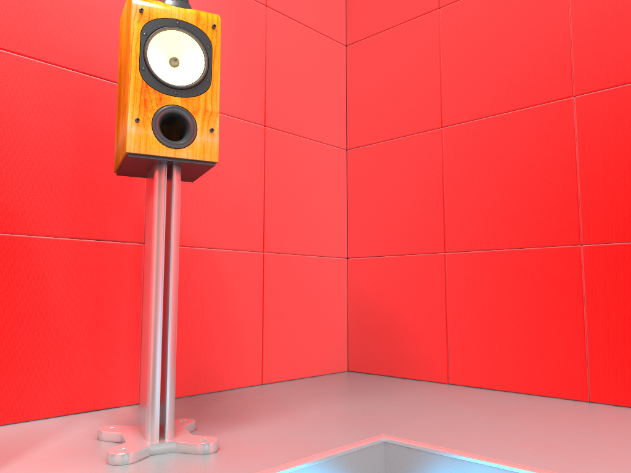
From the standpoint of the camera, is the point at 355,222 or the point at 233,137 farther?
the point at 355,222

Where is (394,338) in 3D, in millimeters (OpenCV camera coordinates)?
(325, 421, 2258)

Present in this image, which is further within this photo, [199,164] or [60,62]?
[60,62]

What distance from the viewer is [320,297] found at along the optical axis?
2.32m

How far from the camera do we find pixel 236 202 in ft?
6.65

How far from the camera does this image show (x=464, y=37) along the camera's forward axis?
2.14 meters

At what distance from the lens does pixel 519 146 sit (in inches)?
76.7

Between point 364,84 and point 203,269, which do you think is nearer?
point 203,269

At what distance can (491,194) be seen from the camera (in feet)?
6.59

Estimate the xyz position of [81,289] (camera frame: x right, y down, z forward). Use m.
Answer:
(-0.68, 0.15, 1.59)

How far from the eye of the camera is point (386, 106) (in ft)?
7.80

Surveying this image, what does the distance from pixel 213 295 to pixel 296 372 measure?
1.68 ft

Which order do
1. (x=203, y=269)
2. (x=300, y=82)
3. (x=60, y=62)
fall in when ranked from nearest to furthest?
(x=60, y=62), (x=203, y=269), (x=300, y=82)

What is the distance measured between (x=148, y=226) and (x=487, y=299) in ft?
4.14

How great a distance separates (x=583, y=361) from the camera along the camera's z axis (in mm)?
1748

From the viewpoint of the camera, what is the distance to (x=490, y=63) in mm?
2051

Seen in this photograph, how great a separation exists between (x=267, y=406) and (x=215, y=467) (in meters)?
0.58

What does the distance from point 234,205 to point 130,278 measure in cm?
49

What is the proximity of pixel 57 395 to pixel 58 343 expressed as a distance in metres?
0.14

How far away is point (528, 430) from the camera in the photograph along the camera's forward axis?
1378mm

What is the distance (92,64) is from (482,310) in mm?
1552

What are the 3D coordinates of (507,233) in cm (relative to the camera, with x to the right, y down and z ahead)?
(69, -1, 195)

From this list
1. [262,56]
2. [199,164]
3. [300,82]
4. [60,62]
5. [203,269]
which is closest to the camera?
[199,164]
